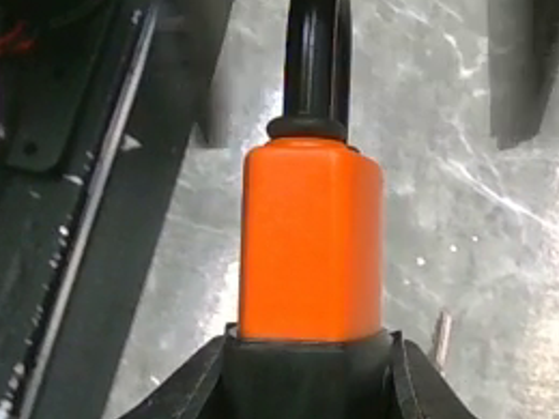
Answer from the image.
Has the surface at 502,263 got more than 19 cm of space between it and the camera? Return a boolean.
true
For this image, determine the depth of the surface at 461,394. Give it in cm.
34.8
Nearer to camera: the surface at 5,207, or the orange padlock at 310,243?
orange padlock at 310,243
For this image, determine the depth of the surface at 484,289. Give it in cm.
36.1
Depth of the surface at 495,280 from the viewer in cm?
36.1
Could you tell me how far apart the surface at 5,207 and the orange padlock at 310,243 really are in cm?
31.8
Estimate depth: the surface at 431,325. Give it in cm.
35.9
